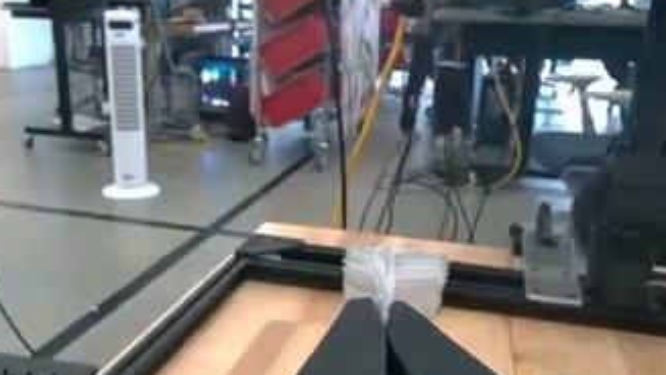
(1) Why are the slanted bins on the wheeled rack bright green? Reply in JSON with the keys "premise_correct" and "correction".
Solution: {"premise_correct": false, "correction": "The slanted bins on the wheeled rack are red, not green."}
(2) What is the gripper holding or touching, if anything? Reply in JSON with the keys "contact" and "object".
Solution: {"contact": true, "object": "a bunched, whitish translucent item"}
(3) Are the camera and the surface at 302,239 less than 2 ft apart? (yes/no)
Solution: no
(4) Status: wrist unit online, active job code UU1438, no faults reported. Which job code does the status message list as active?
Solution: The active job code is UU1438.
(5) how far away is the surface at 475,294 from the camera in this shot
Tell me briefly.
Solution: 2.1 ft.
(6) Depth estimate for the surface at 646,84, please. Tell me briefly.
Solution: Roughly 1.8 ft from the viewpoint.
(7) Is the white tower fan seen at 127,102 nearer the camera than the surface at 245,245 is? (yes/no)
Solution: no
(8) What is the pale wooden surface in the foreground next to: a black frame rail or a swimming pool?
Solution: A black frame rail
